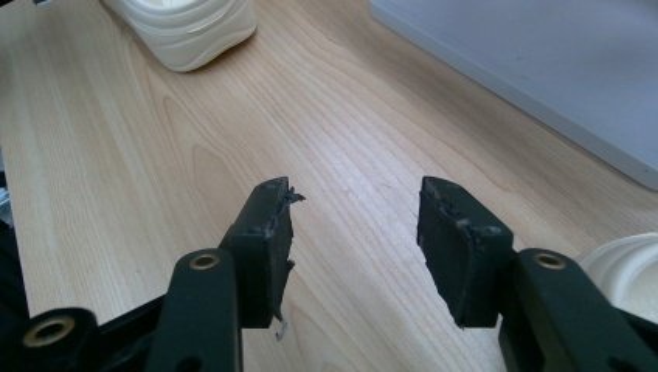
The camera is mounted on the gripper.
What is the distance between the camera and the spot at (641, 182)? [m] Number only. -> 0.170
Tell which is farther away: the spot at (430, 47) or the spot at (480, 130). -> spot at (430, 47)
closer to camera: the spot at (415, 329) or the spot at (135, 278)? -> spot at (415, 329)
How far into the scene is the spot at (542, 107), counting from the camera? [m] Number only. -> 0.192
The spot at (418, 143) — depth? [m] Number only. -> 0.203
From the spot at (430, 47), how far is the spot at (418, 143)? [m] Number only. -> 0.078
